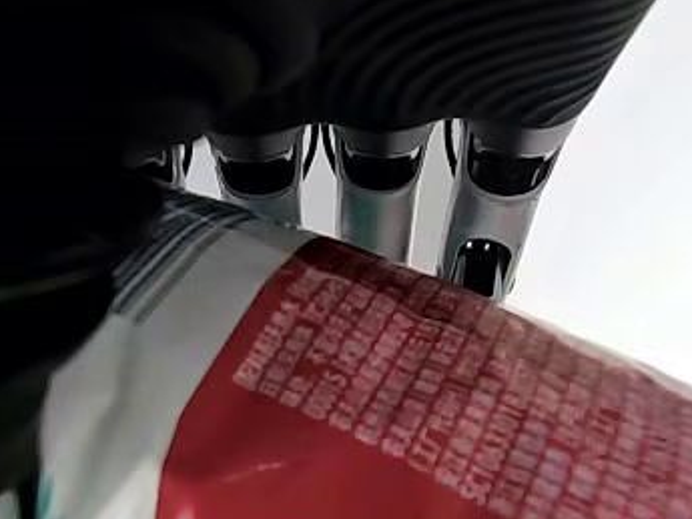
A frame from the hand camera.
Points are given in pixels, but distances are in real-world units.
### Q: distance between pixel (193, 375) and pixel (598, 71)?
roughly 2.6 inches

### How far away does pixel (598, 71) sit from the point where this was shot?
Roughly 3.4 inches.

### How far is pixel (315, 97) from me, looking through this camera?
Close to 3.1 inches.

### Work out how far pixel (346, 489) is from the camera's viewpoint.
The depth is 2.6 inches.

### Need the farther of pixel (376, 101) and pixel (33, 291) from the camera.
I'd go with pixel (376, 101).

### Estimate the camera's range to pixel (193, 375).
2.9 inches from the camera.

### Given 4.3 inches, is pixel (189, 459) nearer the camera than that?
yes

